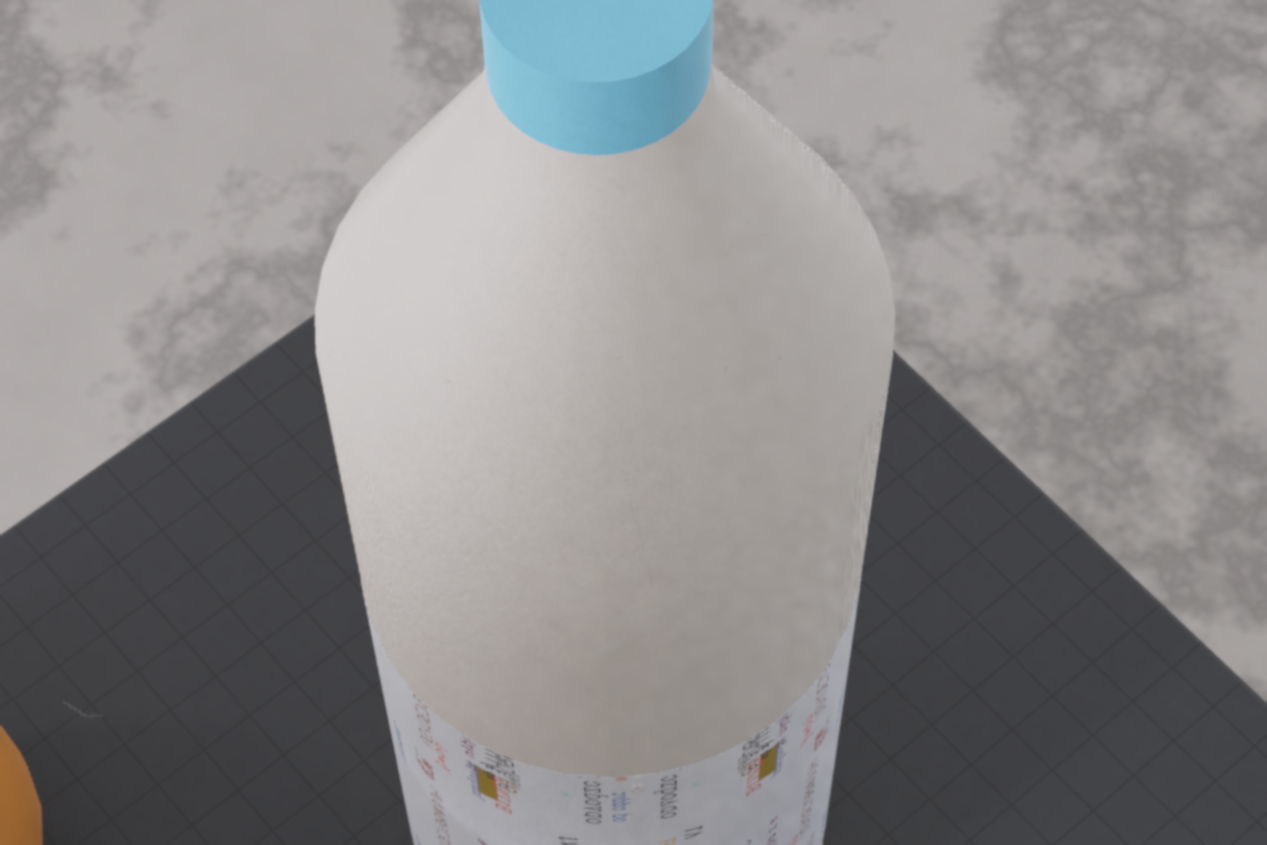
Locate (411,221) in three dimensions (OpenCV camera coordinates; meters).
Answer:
(-0.031, -0.028, 0.401)

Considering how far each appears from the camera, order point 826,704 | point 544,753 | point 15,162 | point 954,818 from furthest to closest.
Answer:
point 15,162, point 954,818, point 826,704, point 544,753

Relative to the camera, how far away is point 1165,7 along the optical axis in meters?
1.726

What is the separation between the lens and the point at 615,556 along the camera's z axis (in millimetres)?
408

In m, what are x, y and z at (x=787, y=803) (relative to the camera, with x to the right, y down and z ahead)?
(0.028, 0.070, 0.524)

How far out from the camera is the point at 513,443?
15.75 inches

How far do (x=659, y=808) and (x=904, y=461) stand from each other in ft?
0.686

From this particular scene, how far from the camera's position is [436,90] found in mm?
1698

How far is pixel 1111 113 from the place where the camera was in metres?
1.688

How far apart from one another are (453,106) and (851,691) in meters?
0.284

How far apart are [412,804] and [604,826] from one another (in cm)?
6.9

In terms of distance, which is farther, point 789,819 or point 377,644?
point 789,819

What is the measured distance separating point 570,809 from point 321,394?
225 mm

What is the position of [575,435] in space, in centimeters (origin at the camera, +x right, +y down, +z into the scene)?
(-0.8, 0.2, 39.7)

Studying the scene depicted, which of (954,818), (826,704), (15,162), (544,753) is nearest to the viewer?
(544,753)

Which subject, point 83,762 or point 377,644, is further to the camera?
point 83,762

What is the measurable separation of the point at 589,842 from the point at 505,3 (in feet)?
0.627

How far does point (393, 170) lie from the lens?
0.419 metres

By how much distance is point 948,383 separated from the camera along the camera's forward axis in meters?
1.597

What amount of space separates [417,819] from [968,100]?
3.916ft

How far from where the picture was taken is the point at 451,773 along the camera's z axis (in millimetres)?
502

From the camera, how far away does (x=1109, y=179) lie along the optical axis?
166.4 cm
